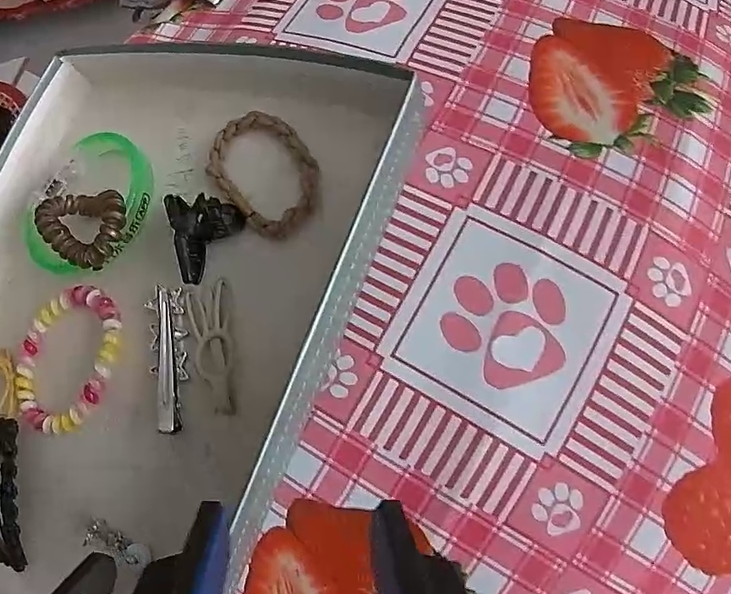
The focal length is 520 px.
Q: How far are the spot at pixel [141, 309] and the spot at pixel [581, 538] from each other? Measure in millimetres.
A: about 200 millimetres
Q: Find the depth of the tray at pixel [352, 266]. Measure in millimetres.
A: about 178 millimetres
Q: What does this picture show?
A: An open shallow box holding hair accessories and bracelets sits on a patterned tablecloth, with the dark tips of a gripper at the bottom edge.
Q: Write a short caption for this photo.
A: Box of bracelets and hair clips
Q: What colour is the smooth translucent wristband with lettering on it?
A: Bright green
Q: Does the camera see the spot at pixel [656, 197] at a greater distance than the spot at pixel [581, 538]? Yes or no?
A: yes
Q: need distance the tray at pixel [352, 266] to the spot at pixel [656, 197]
Measure in millimetres.
A: about 126 millimetres
